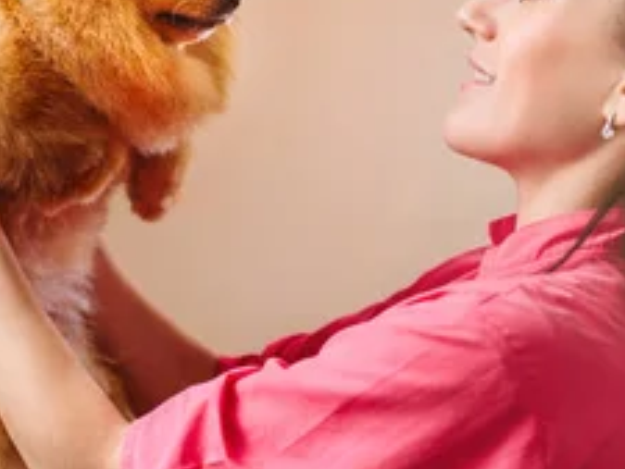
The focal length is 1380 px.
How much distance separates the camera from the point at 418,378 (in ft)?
2.86

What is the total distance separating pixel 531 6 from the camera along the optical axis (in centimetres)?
104

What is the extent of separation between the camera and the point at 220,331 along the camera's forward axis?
9.14 feet

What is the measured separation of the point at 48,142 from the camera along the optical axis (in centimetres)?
98

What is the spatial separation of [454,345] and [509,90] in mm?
237

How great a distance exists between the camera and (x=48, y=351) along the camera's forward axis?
0.93 m

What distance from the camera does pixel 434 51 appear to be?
2.64 meters

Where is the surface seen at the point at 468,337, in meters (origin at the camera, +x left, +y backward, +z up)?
(-0.10, -0.88, -0.07)

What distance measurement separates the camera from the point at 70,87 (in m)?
0.99

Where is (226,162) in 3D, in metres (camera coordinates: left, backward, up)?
(0.17, -2.77, 0.14)

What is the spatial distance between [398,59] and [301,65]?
7.7 inches

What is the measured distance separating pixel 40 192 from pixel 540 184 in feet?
1.22

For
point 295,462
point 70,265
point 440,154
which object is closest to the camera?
point 295,462

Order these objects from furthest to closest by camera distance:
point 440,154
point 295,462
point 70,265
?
point 440,154, point 70,265, point 295,462

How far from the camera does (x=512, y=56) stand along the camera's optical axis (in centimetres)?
103

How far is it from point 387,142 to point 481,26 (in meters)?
1.61

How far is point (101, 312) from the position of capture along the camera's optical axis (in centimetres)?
126

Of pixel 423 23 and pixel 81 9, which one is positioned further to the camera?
pixel 423 23

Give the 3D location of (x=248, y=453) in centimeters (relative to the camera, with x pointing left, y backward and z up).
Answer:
(4, -90, -14)

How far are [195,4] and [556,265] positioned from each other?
1.17ft

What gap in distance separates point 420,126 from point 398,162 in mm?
81

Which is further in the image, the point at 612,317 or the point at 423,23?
the point at 423,23

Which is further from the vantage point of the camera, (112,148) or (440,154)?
(440,154)
